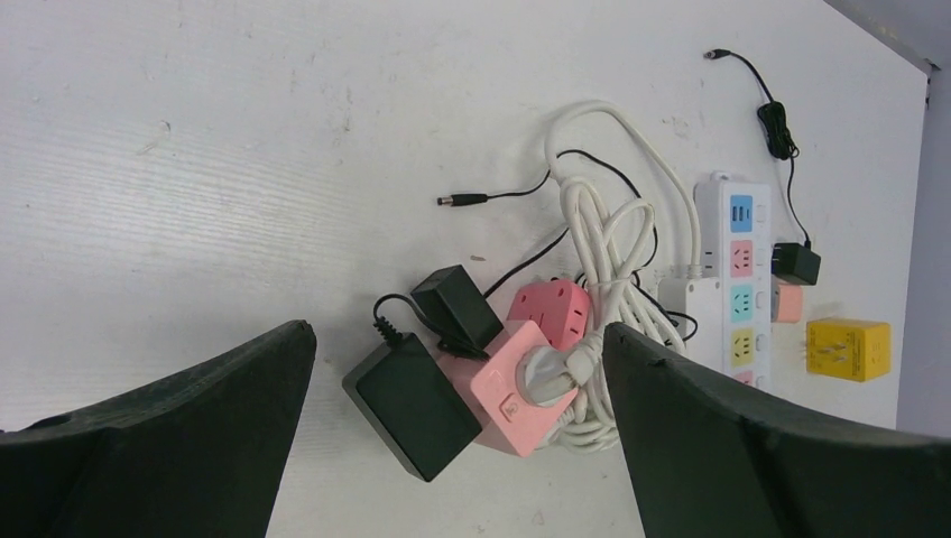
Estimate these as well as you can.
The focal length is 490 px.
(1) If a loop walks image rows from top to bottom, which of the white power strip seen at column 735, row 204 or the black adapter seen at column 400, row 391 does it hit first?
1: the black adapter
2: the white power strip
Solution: 2
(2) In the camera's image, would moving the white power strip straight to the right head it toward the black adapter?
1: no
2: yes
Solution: 1
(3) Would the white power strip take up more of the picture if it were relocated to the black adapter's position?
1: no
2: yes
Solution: 2
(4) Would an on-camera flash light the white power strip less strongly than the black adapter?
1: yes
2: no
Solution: 1
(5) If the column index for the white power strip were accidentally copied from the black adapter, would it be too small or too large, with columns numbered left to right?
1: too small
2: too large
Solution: 1
